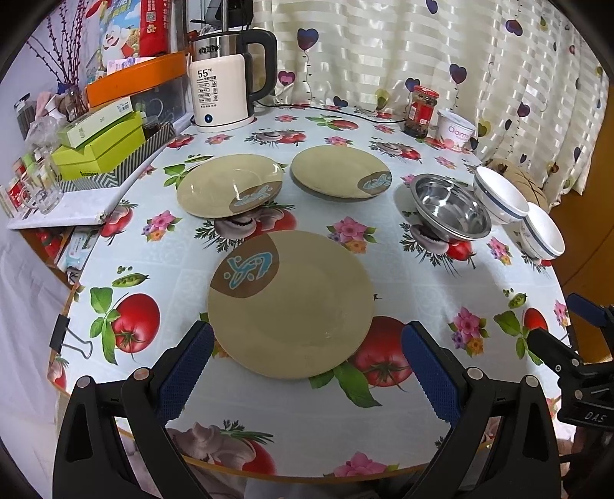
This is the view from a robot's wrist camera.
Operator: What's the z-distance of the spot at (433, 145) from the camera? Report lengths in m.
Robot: 0.485 m
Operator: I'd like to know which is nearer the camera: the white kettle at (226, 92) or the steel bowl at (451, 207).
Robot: the steel bowl
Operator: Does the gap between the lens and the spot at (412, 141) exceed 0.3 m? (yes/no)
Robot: yes
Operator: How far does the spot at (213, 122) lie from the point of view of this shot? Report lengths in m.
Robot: 0.427 m
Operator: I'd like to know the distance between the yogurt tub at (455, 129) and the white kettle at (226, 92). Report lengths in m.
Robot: 0.538 m
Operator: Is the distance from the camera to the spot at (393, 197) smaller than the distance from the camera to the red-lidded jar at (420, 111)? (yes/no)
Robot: yes
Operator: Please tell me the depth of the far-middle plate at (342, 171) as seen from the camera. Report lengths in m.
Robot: 0.344 m
